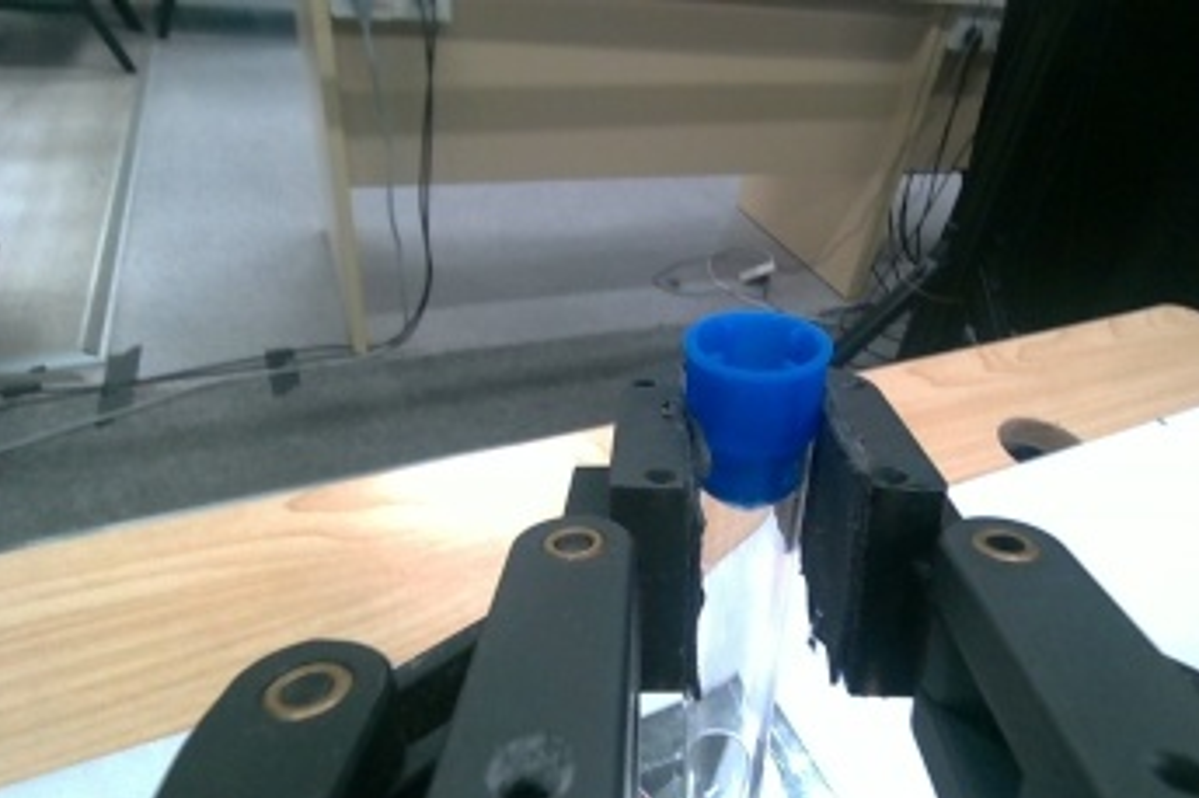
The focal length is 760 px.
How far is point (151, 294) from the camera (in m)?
1.560
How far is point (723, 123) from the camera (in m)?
1.517
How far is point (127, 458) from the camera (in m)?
1.205
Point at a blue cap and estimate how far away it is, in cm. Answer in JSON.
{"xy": [754, 350], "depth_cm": 10.6}
